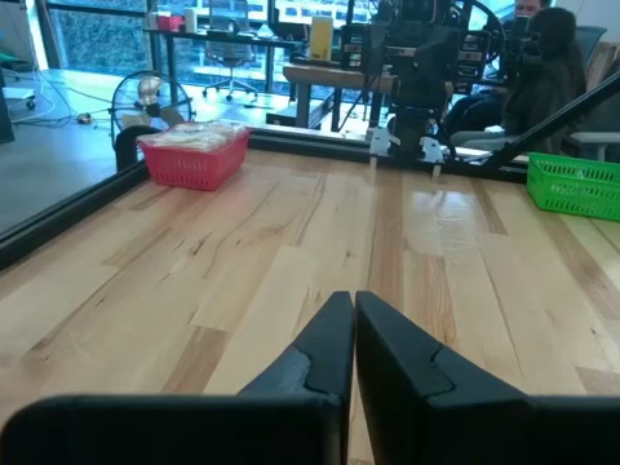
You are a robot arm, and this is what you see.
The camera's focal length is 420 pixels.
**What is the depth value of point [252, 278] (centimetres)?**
40.3

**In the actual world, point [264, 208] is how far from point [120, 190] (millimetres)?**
192

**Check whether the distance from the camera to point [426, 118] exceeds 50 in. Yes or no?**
no

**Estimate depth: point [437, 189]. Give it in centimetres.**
64.9

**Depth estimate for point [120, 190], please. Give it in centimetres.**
55.6

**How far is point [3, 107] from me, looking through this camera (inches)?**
124.5

